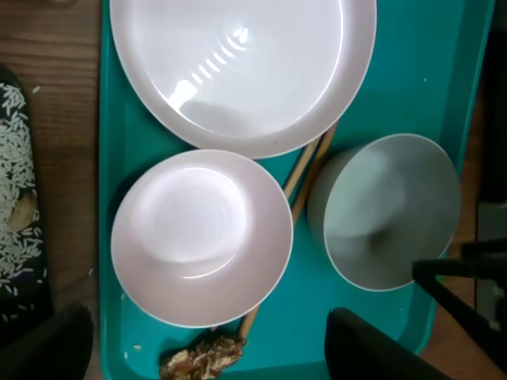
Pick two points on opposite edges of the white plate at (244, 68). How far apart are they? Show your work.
True span: about 16.8 cm
Edges: (128, 79), (363, 79)
Span in pixels = 363 - 128 = 235 px
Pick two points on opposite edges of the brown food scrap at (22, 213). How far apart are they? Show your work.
True span: about 2.9 cm
Edges: (14, 231), (33, 193)
Span in pixels = sqrt((33 - 14)^2 + (231 - 193)^2) = 42 px
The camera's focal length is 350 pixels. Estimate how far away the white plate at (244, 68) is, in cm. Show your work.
Depth = focal length * true span / span in pixels = 350 * 16.8 / 235 = 25.0 cm
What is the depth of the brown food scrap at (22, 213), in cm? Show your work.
Depth = focal length * true span / span in pixels = 350 * 2.9 / 42 = 24.2 cm
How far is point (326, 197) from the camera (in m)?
0.247
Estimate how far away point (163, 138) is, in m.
0.254
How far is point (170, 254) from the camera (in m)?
0.266
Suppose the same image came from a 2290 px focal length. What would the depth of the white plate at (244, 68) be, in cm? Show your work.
Depth = focal length * true span / span in pixels = 2290 * 16.8 / 235 = 163.7 cm
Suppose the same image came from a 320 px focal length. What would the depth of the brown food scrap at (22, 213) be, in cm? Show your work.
Depth = focal length * true span / span in pixels = 320 * 2.9 / 42 = 22.1 cm
